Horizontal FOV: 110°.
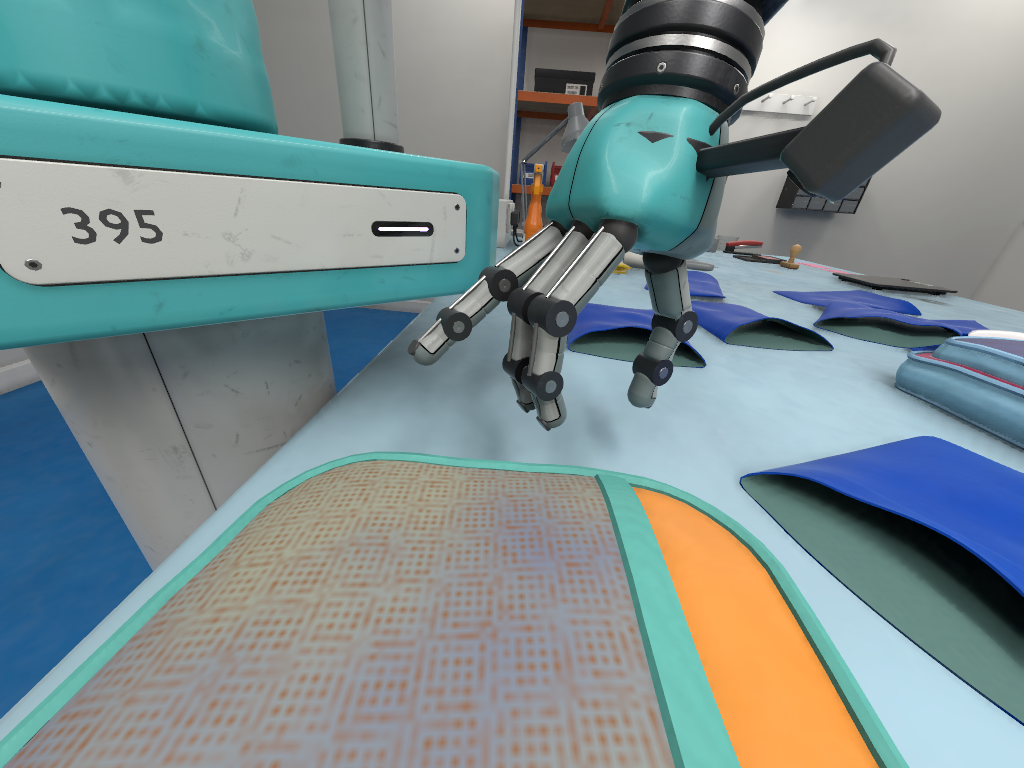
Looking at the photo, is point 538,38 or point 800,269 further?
point 538,38

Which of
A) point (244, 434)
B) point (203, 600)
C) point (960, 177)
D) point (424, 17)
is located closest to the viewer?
point (203, 600)

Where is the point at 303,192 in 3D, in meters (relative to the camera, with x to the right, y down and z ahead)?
(-0.097, -0.089, 0.168)

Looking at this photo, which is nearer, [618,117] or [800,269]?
[618,117]

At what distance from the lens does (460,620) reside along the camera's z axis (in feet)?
0.237

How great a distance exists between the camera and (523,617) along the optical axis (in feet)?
0.237

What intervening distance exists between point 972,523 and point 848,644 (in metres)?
0.124

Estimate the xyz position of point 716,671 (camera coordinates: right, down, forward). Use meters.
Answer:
(0.041, 0.057, 0.072)

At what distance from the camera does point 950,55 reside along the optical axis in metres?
2.030

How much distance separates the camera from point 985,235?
241.3 centimetres

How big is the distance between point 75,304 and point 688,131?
23.8 cm

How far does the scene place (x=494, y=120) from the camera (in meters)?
2.305

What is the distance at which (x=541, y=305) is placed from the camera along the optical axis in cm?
14.2

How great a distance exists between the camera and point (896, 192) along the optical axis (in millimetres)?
2337

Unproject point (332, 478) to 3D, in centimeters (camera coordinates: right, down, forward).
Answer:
(-5.8, 3.0, 11.7)

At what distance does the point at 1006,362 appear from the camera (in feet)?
0.999

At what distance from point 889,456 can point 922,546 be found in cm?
8.2

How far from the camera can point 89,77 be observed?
0.496 ft

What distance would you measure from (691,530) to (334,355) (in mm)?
2259

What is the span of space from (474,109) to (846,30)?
6.960 ft

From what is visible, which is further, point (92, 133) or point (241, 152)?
point (241, 152)

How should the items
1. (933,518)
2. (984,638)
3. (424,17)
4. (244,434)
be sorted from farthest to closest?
1. (424,17)
2. (244,434)
3. (933,518)
4. (984,638)

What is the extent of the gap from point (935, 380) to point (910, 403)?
2.8 centimetres
